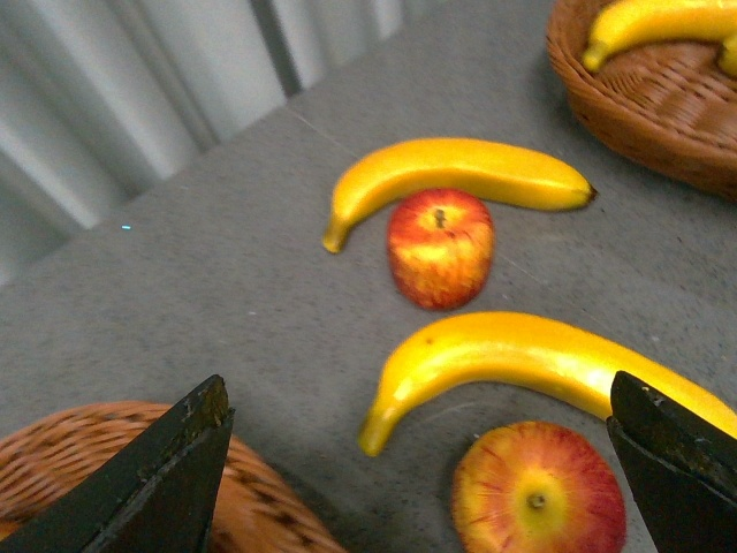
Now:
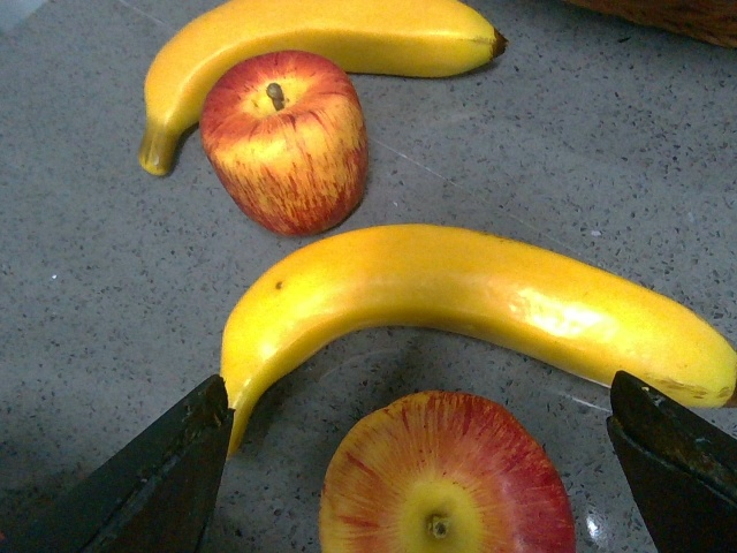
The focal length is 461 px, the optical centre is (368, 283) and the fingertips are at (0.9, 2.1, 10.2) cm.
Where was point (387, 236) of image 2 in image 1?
[507, 319]
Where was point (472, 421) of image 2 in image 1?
[564, 439]
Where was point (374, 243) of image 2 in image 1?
[498, 322]
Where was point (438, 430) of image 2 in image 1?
[542, 441]
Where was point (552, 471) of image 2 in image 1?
[613, 478]
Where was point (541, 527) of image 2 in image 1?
[605, 507]
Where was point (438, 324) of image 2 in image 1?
[534, 385]
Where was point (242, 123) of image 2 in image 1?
[418, 233]
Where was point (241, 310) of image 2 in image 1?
[399, 354]
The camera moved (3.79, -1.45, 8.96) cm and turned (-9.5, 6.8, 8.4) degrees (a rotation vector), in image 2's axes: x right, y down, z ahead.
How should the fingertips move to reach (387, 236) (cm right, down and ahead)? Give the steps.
Match in image 1: (507, 319)
Lens distortion: small
Corrected for the turn = (507, 319) rotated by (9.5, -6.8, -8.4) degrees = (448, 226)
Parallax in x = 448 − 387 = 61 px
Pixels from centre = 448 − 368 = 80 px
Depth = (focal length × move right − pixels from centre × move ahead) ÷ parallax = (461 × 3.79 − 80 × 8.96) ÷ 61 = (1747.19 − 716.8) ÷ 61 = 1030.39 ÷ 61 = 16.9 cm
Right of the camera = (x − centre x) × depth ÷ focal length = (387 − 368) × 16.9 ÷ 461 = 0.7 cm
Down from the camera = (y − centre y) × depth ÷ focal length = (236 − 283) × 16.9 ÷ 461 = -1.7 cm
From the fingertips = (right, down, depth) − fingertips = (0.7, -1.7, 16.9) − (0.9, 2.1, 10.2) = (-0.2, -3.8, 6.7) cm
Would the fingertips close on that exact spot? no
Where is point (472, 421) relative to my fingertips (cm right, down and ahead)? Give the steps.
Match in image 1: (564, 439)
Lens distortion: small
Corrected for the turn = (564, 439) rotated by (9.5, -6.8, -8.4) degrees = (510, 329)
Parallax in y = 329 − 421 = -92 px
Pixels from centre = 329 − 283 = 46 px
Depth = (focal length × move down − pixels from centre × move ahead) ÷ parallax = (461 × (-1.45) − 46 × 8.96) ÷ (-92) = (-668.45 − 412.16) ÷ (-92) = -1080.61 ÷ (-92) = 11.7 cm
Right of the camera = (x − centre x) × depth ÷ focal length = (472 − 368) × 11.7 ÷ 461 = 2.6 cm
Down from the camera = (y − centre y) × depth ÷ focal length = (421 − 283) × 11.7 ÷ 461 = 3.5 cm
From the fingertips = (right, down, depth) − fingertips = (2.6, 3.5, 11.7) − (0.9, 2.1, 10.2) = (1.7, 1.4, 1.5) cm
Would the fingertips close on that exact spot? no
